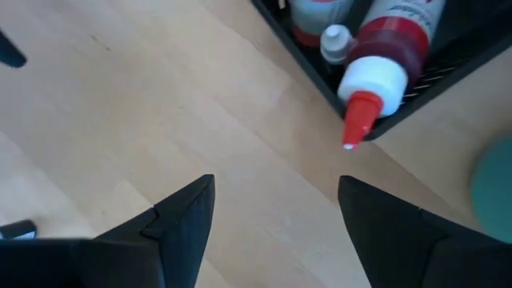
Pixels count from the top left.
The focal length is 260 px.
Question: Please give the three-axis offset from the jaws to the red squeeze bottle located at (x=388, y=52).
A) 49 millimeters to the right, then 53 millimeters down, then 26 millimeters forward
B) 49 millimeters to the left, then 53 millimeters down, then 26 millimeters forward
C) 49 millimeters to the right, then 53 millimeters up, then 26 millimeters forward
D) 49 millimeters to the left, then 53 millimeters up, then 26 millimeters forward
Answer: C

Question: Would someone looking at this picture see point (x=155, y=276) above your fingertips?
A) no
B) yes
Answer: A

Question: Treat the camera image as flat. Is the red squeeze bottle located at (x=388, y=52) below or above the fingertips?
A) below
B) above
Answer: B

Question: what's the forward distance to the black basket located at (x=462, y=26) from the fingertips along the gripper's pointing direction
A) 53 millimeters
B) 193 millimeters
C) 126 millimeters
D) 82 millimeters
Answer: D

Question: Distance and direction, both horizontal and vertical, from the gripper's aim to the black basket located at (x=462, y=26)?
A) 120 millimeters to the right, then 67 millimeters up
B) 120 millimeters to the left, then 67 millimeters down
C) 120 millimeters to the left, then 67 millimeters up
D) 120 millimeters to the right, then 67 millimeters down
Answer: A

